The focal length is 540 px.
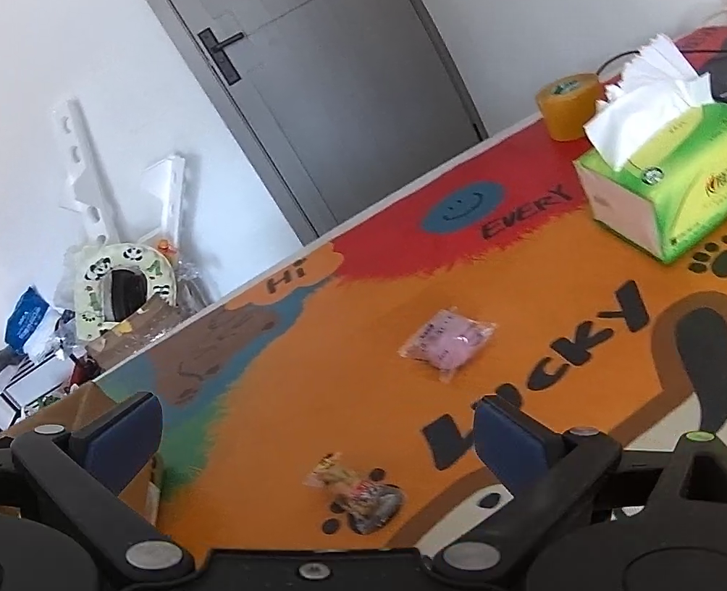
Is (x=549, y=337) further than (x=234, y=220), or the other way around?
(x=234, y=220)

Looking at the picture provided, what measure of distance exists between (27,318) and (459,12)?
197.0cm

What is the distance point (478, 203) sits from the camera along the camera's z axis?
0.54 meters

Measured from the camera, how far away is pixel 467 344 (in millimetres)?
349

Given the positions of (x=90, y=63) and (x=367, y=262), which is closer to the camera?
(x=367, y=262)

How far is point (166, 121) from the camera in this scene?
179.5 centimetres

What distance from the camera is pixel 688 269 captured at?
31.6 cm

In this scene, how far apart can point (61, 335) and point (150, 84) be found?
0.96 m

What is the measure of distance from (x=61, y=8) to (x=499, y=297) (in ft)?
6.30

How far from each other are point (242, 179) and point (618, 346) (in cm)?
181.0

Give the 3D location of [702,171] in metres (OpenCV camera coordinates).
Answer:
(0.226, -0.078, 0.300)

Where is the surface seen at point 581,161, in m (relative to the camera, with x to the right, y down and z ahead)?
(0.163, -0.097, 0.372)

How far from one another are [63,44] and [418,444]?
1.94m

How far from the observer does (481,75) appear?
5.729 feet

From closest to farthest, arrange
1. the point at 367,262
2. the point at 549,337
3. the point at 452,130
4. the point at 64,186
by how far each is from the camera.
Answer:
1. the point at 549,337
2. the point at 367,262
3. the point at 64,186
4. the point at 452,130

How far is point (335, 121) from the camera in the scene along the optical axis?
1.94 m

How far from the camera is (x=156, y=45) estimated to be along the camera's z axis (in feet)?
5.50

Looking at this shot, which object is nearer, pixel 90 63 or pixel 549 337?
pixel 549 337

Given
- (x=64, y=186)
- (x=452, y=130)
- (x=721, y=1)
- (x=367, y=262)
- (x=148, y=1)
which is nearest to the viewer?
(x=367, y=262)

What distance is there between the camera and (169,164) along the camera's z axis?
70.04 inches

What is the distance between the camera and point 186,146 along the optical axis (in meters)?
1.85

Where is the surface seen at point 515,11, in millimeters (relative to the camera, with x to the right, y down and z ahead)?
(413, -731, 1239)

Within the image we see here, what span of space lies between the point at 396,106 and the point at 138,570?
205.8cm
